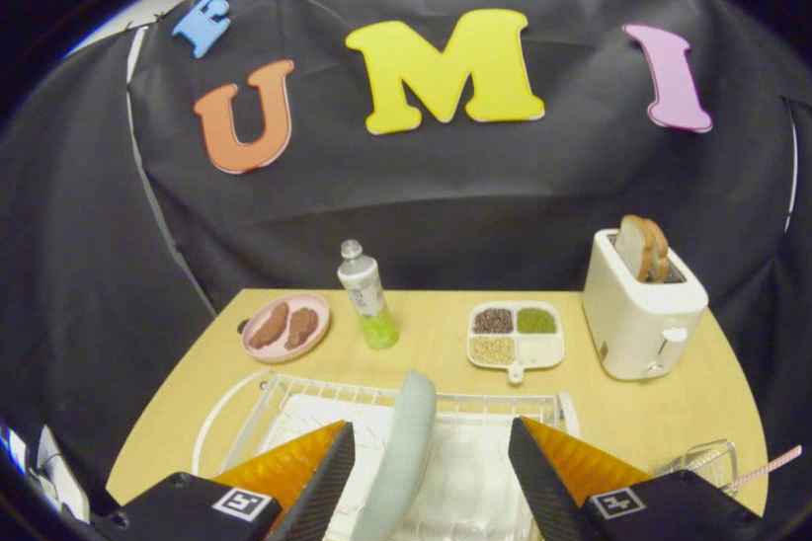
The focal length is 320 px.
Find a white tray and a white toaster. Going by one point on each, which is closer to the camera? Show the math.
White tray: at (515, 335), depth ≈ 55.7 cm
White toaster: at (642, 317), depth ≈ 35.2 cm
Comparison: 35.2 < 55.7
Closer: white toaster
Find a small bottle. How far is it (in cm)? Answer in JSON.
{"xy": [365, 294], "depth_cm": 48.6}
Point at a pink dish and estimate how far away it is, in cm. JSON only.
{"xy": [286, 327], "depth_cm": 63.1}
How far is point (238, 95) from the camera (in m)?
0.473
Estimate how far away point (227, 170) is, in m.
0.609
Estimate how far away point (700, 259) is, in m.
0.598
